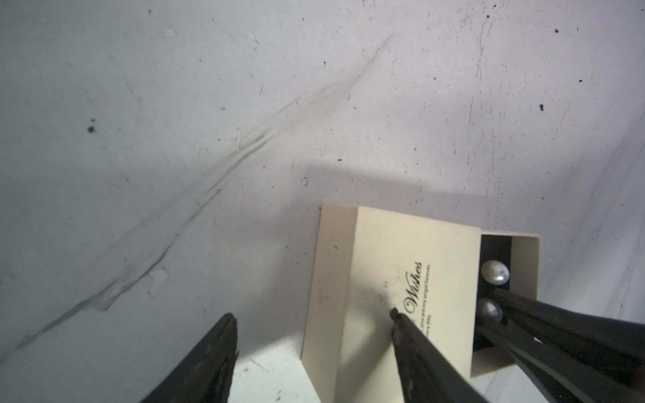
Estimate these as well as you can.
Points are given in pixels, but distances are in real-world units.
The distance from point <521, 33> to point <323, 276> is 25.9 cm.
From the viewpoint, point <395, 193> is farther than point <415, 303> by approximately 3.5 cm.
The actual distance between point <395, 193> and point <262, 310> is close to 9.8 cm.
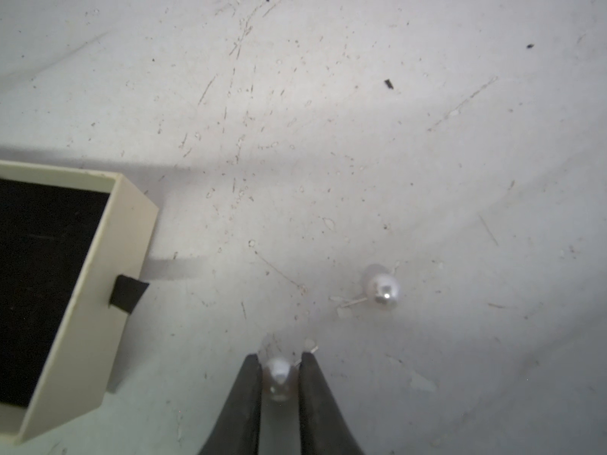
The distance from point <156, 222> to point <552, 430> is 17.4 cm.
From the viewpoint, point <566, 102> is farther than point <149, 209> by approximately 4.6 cm.
The actual distance between point <149, 209> and point <237, 30> is close to 12.2 cm.
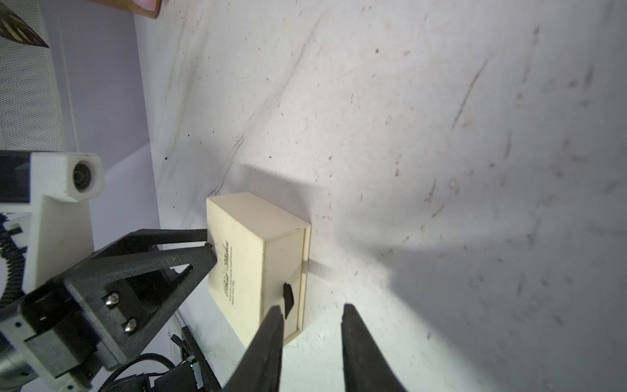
The distance from point <344, 323> to point <142, 87> is 67.2 cm.
From the viewpoint, point <142, 87> is farther than point <363, 362> by approximately 46.7 cm.
The actual distance between point <373, 30> and point <478, 270> is close to 9.8 cm.
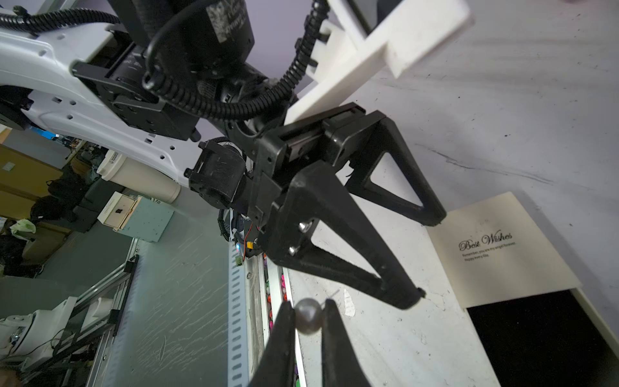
The distance from point <343, 22> to point <223, 234> is 43.9 cm.
From the viewpoint, point <424, 183> is farther than point <343, 22> by approximately 6.0 cm.
The actual distance between point <319, 320> and point <545, 65> is close to 39.6 cm.
